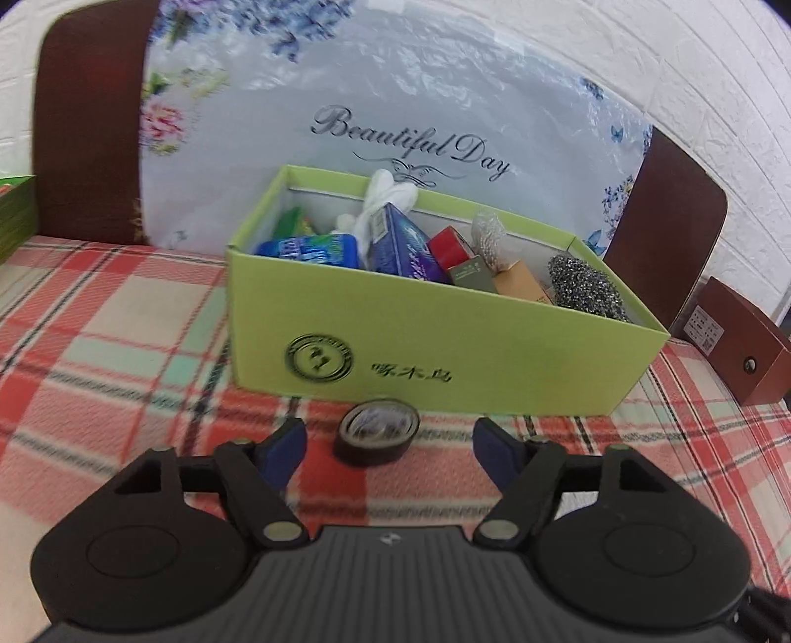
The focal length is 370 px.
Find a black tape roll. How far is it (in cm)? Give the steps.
Location: (378, 432)
Opposite edges: (337, 432), (416, 432)
Span in the image = 416 - 337 = 79 px
True span ≈ 3.9 cm
Distance from the camera = focal length × true span / span in the image = 370 × 3.9 / 79 = 18.3 cm
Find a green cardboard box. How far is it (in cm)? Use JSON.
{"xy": [435, 342], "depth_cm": 18.3}
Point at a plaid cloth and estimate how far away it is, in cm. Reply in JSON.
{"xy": [124, 346], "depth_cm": 19.1}
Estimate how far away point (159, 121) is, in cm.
22.5
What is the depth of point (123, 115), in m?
0.214
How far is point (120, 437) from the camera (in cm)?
14.7
